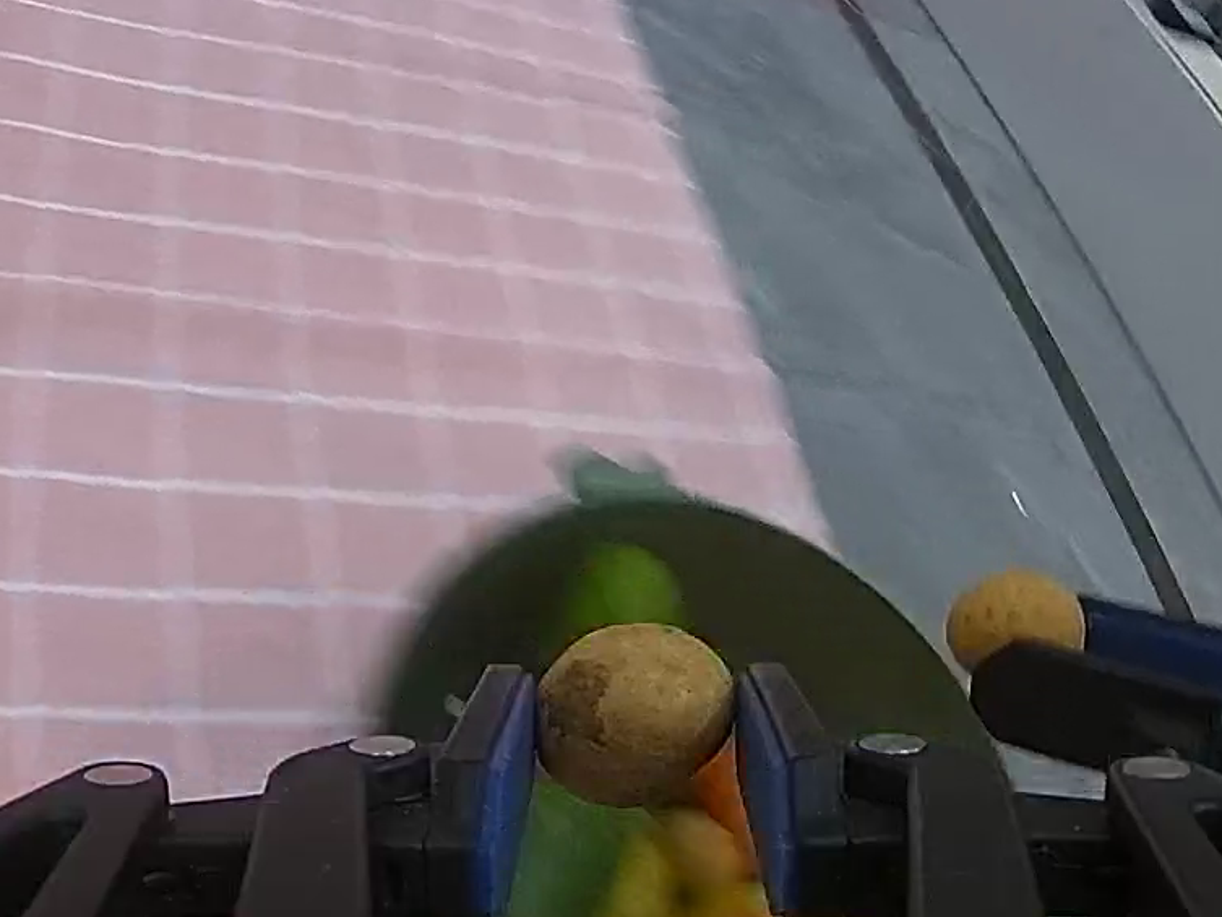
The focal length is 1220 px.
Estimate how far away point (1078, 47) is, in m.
1.737
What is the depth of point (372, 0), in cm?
56.3
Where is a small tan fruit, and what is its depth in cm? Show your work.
Pixel: (638, 698)
Edge pixels: (636, 624), (636, 805)
Size in the image = 805 − 624 = 181 px
Physical size ≈ 2.2 cm
Distance = focal length × physical size / size in the image = 1220 × 2.2 / 181 = 14.8 cm
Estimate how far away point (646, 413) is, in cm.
48.0
